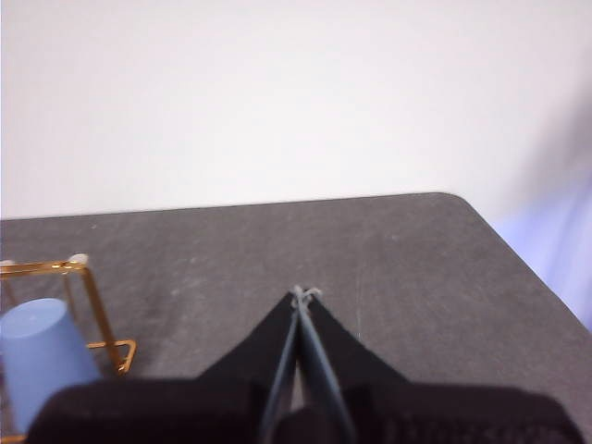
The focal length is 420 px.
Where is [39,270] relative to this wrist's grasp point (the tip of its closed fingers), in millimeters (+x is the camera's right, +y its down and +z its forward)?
(-251, 22, 265)

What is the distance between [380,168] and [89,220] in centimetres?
58.4

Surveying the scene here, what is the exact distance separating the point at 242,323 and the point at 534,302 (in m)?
0.41

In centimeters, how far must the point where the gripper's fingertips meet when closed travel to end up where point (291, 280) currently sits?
51.5

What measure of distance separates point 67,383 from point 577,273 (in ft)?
3.58

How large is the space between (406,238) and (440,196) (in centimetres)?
19.9

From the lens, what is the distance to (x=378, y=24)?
0.73 metres

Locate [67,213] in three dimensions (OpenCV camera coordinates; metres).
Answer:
(-0.470, -0.015, 0.833)

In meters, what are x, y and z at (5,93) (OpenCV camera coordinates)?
(-0.512, -0.218, 0.715)

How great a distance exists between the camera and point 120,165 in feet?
2.63

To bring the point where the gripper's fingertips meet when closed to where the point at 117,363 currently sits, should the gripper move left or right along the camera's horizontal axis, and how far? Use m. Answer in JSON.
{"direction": "left", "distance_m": 0.208}

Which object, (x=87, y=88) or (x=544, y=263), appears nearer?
(x=87, y=88)

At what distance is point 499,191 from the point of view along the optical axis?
898mm

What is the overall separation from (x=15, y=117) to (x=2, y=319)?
0.51m

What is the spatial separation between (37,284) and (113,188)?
0.799 feet

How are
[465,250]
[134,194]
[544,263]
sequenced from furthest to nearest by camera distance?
1. [544,263]
2. [134,194]
3. [465,250]

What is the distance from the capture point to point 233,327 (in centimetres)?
56.0

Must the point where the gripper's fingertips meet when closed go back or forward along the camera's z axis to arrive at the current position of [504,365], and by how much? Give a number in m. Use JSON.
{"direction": "forward", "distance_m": 0.365}

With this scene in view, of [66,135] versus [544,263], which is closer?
[66,135]

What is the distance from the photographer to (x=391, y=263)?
2.234 feet

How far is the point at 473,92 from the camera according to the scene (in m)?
0.79

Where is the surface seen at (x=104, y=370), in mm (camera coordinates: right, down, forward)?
(-237, 179, 500)

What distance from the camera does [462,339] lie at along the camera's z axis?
0.54 m

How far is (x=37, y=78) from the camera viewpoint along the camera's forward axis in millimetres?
711

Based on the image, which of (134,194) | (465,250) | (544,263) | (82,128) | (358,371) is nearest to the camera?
(358,371)

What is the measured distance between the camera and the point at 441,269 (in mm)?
664

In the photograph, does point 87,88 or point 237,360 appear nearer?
point 237,360
